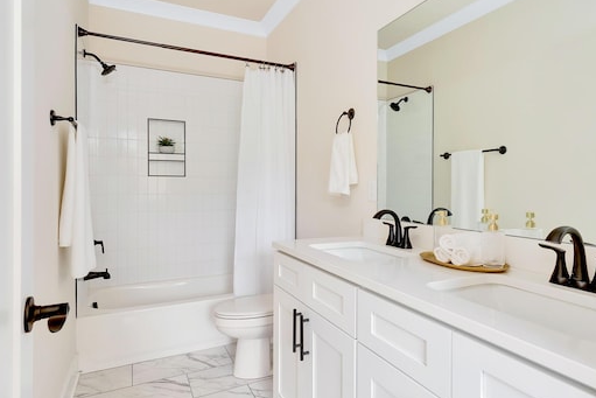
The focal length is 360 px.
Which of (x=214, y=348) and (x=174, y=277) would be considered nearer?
(x=214, y=348)

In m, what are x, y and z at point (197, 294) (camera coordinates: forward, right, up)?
(3.27, -0.91, -0.87)

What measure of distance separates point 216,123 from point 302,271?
2275 mm

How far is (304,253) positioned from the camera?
145cm

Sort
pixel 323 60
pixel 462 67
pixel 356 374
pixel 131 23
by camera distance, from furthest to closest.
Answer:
pixel 131 23 → pixel 323 60 → pixel 462 67 → pixel 356 374

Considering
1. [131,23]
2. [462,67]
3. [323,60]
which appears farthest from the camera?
[131,23]

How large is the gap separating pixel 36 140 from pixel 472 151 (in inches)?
65.1

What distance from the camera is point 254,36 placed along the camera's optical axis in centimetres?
328

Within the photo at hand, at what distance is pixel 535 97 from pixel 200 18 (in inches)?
111

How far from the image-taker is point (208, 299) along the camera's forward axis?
2.63m

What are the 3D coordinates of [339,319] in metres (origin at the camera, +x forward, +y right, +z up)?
(1.22, 0.14, -0.41)

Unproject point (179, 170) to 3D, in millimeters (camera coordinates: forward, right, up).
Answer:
(3252, -1084, 258)

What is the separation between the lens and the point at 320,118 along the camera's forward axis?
239 centimetres

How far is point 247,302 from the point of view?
7.77 feet

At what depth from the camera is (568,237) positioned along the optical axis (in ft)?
3.60

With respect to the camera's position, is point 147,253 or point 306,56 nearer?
point 306,56

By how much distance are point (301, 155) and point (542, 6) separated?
174 cm

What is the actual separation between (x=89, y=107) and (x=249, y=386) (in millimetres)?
2159

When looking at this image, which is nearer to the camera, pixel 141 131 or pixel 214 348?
pixel 214 348

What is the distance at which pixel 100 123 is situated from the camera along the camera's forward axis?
2949 millimetres

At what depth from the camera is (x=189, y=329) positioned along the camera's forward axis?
8.36ft

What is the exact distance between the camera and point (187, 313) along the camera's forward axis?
2538 mm

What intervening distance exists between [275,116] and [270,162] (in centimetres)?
36
